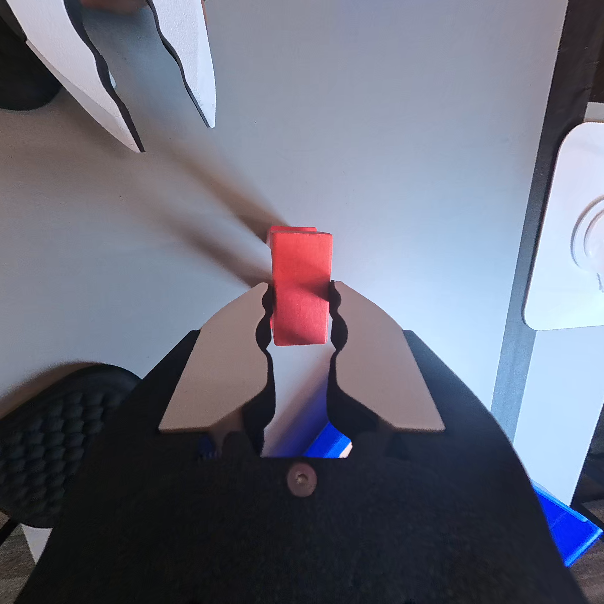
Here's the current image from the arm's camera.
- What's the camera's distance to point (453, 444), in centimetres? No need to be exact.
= 6
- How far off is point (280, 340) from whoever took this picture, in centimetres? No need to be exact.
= 14
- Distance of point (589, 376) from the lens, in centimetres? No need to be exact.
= 36
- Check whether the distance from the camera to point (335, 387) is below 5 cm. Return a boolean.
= false
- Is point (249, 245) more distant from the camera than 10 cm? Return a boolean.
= true
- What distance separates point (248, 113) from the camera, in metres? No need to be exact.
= 0.21
